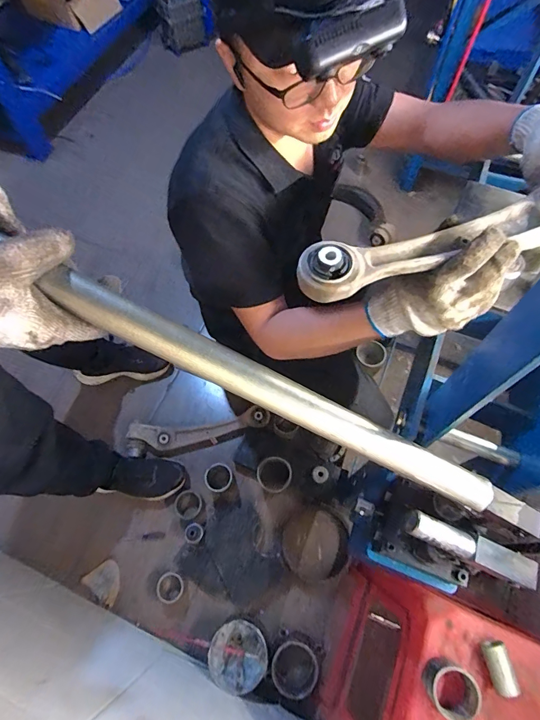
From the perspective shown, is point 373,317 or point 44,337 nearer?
point 44,337

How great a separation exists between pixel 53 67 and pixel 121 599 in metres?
2.008

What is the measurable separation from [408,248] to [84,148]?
1.580 m

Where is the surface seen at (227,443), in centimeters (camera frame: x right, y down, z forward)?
(-11.3, 22.5, 105.9)

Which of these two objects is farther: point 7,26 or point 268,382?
point 7,26

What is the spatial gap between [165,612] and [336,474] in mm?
497

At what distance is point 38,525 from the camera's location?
98.8cm

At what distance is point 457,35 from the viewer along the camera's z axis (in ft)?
3.455

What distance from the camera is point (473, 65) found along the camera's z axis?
137.1cm

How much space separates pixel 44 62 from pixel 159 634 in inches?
83.09

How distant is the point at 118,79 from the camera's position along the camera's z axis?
5.687 feet

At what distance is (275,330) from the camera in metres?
0.606

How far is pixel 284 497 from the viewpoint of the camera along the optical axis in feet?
3.390

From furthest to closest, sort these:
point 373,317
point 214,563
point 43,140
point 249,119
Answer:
point 43,140, point 214,563, point 249,119, point 373,317

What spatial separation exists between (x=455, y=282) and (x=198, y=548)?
834mm

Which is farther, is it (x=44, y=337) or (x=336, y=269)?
(x=336, y=269)

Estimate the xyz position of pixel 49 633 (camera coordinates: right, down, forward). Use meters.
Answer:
(-0.397, 0.492, 0.712)

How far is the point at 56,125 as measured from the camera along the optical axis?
1.496 m

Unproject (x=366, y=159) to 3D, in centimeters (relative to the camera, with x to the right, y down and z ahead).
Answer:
(35.5, -73.4, 144.7)

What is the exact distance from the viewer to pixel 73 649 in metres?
0.700

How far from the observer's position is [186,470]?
1.025 metres

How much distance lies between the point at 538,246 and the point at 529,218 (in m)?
0.032

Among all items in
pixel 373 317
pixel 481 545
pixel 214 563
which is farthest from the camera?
pixel 214 563
